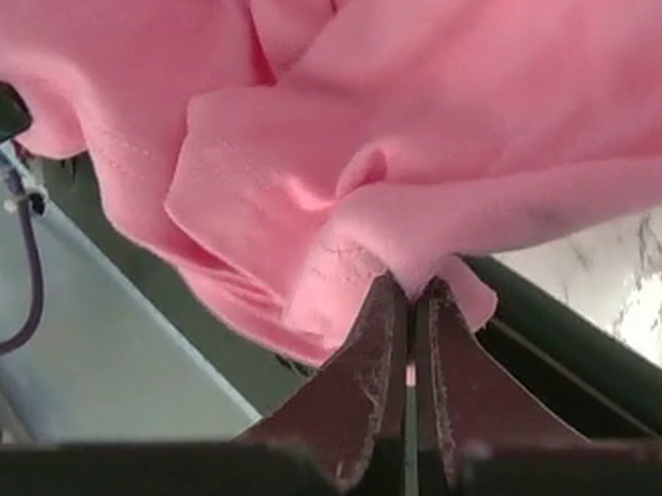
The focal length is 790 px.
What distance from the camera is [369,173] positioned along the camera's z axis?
0.188 metres

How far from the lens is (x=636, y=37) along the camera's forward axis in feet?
0.498

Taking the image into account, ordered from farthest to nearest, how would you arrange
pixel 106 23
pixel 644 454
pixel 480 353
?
pixel 106 23, pixel 480 353, pixel 644 454

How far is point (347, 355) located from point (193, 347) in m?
0.306

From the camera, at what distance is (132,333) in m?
0.462

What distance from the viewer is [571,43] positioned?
0.538 feet

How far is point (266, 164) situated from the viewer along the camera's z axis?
19.4 cm

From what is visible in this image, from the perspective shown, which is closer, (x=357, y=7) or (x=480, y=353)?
(x=480, y=353)

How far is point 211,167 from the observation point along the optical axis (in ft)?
0.643

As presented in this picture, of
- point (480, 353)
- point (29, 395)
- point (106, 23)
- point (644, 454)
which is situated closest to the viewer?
point (644, 454)

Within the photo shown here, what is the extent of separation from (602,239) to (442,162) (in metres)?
0.045

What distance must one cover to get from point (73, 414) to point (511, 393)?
0.592 meters

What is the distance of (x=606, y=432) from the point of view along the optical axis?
21.4 centimetres

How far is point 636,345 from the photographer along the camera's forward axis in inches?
7.62

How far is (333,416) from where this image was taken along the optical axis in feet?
0.282

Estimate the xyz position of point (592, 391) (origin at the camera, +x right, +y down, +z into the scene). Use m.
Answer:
(0.071, 0.039, 0.212)

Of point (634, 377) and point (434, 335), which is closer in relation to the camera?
point (434, 335)

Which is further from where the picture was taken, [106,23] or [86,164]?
[86,164]

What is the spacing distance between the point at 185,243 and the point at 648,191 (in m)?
0.118

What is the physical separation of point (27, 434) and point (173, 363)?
40.3cm

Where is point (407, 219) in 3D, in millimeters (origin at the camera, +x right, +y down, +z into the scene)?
(14, -5, 144)

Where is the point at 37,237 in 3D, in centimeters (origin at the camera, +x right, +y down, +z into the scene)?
(-18.9, -0.8, 53.8)

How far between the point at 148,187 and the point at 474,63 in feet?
0.293
